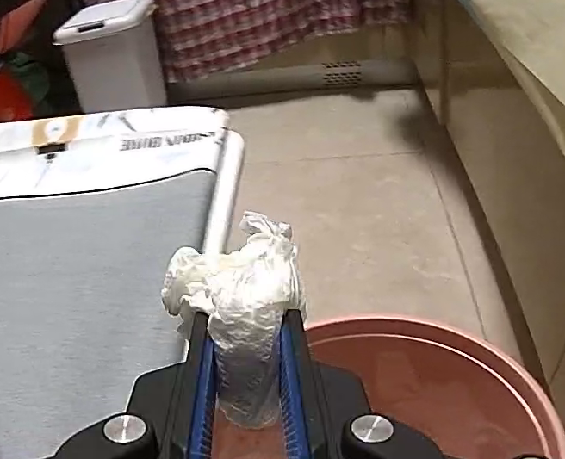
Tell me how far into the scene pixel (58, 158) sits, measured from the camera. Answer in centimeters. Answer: 55.5 cm
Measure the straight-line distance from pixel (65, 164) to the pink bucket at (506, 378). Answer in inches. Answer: 18.9 in
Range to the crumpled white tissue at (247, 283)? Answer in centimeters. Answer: 12.3 cm
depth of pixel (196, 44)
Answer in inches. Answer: 48.2 in
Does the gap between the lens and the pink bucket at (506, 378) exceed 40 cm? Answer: no
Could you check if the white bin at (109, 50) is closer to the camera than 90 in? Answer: yes
